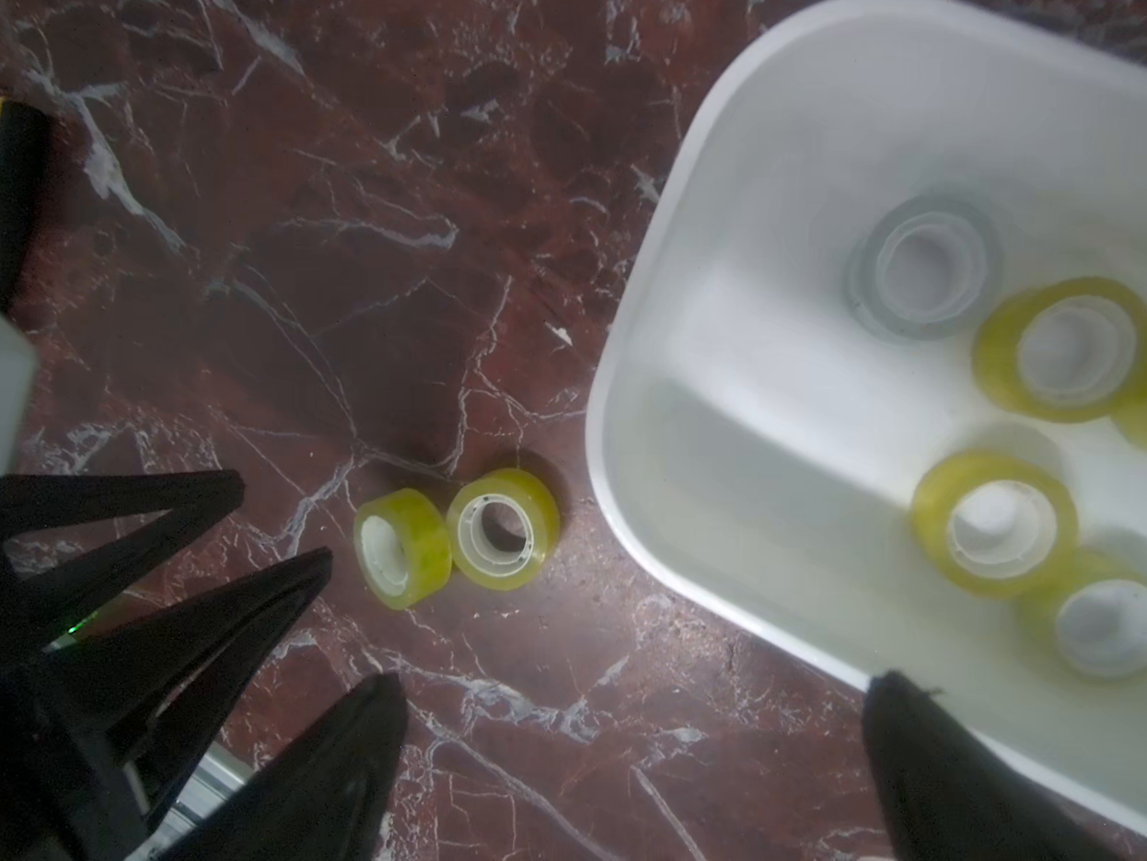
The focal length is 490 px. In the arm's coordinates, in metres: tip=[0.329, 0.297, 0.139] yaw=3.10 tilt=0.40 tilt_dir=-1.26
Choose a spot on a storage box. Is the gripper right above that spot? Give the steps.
Storage box: at (671, 217)
Going straight down, the gripper lands at: (661, 574)
Error right in the picture ≈ 0.002 m
Error up in the picture ≈ 0.099 m
Picture right, in the arm's axes = (cos(yaw), sin(yaw)) = (cos(3.10), sin(3.10)) = (-0.999, 0.042)
Picture up, in the arm's axes = (-sin(yaw), cos(yaw)) = (-0.042, -0.999)
Move = error right * picture right + error up * picture up = 0.002 * (-0.999, 0.042) + 0.099 * (-0.042, -0.999) = (-0.006, -0.099) m
New position = tip + move = (0.329, 0.297) + (-0.006, -0.099) = (0.323, 0.198) m
Length of the move = sqrt((-0.006)^2 + (-0.099)^2) = 0.099 m
Lined up (within 0.02 m)? 0.099 >= 0.02, so no
